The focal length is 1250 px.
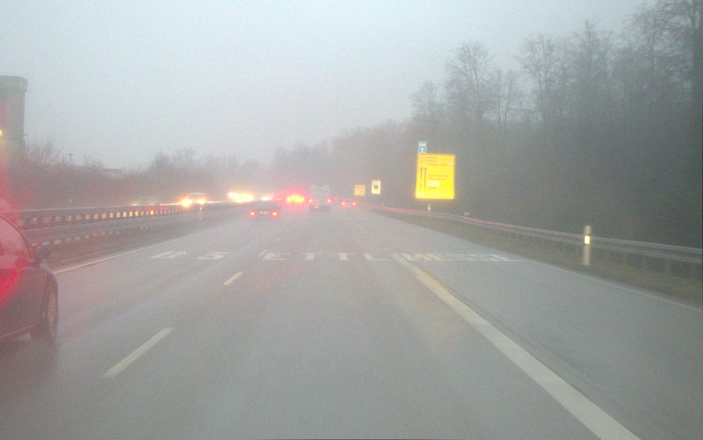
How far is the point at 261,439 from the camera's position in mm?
7965

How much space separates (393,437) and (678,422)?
2129 mm

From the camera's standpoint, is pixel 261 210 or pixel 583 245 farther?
pixel 261 210

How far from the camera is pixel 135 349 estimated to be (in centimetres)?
1200

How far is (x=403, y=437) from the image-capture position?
26.2 ft

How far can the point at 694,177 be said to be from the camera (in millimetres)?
61776

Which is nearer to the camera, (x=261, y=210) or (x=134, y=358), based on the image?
(x=134, y=358)

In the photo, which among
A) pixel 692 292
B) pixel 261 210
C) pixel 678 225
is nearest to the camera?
pixel 692 292

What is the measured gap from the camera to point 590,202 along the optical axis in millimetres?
29869

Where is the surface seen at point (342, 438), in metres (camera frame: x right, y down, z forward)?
(-0.04, 1.40, 7.97)

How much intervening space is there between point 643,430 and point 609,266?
71.7 ft

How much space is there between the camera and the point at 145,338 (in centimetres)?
1354

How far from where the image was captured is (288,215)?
68.7 m

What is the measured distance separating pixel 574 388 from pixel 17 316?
16.4 feet

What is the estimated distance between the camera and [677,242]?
3915 centimetres

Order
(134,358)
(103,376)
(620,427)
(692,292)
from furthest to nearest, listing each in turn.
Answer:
(692,292), (134,358), (103,376), (620,427)

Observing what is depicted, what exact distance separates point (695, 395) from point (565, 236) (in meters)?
20.2

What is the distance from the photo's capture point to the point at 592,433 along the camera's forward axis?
8.41 m

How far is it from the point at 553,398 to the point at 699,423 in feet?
3.68

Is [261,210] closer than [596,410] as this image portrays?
No

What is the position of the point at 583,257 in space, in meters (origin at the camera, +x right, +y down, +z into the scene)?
(5.59, 0.99, 29.99)

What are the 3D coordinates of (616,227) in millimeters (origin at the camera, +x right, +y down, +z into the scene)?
(6299, 291, 29597)

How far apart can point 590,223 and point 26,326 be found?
2031cm
